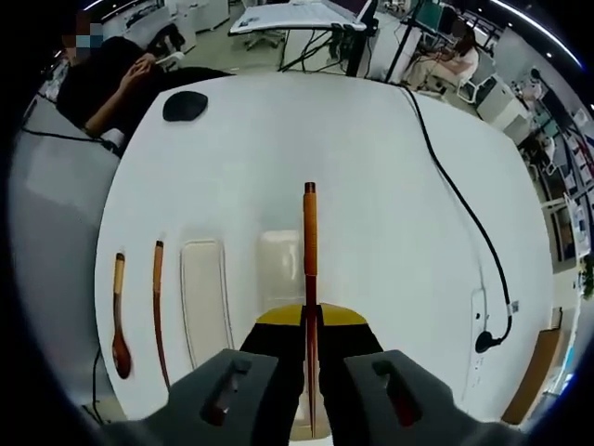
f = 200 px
Depth estimate for the spot at pixel [392, 240], please.
Around 0.217 metres

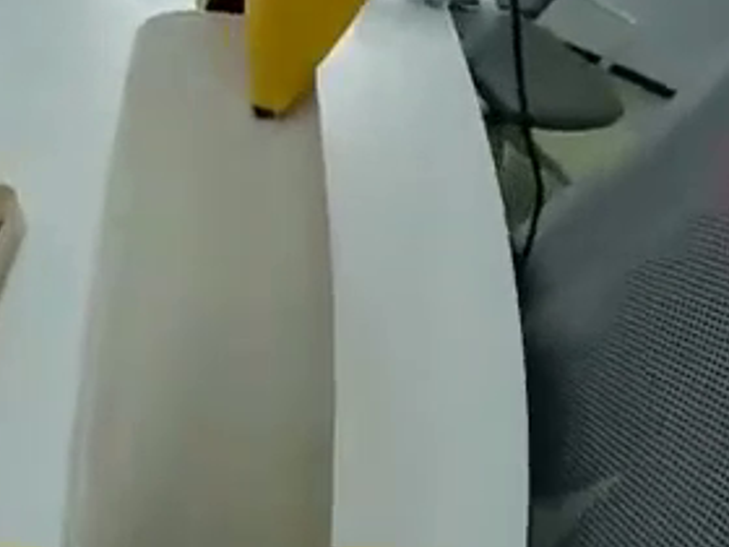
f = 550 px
Depth estimate for the spot at pixel [53, 149], please.
Around 0.325 metres

